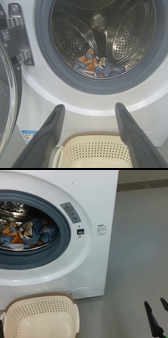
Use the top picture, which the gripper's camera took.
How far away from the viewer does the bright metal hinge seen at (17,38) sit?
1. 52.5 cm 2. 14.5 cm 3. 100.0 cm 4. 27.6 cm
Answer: 4
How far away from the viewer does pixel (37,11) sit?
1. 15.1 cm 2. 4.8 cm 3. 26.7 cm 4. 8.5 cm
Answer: 3
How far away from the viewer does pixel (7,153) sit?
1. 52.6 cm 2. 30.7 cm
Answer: 1
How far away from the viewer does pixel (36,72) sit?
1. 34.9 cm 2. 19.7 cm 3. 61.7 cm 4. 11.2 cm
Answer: 1
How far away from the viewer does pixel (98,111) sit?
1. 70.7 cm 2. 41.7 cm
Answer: 2
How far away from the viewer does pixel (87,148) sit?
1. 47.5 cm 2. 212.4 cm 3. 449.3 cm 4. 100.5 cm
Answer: 1
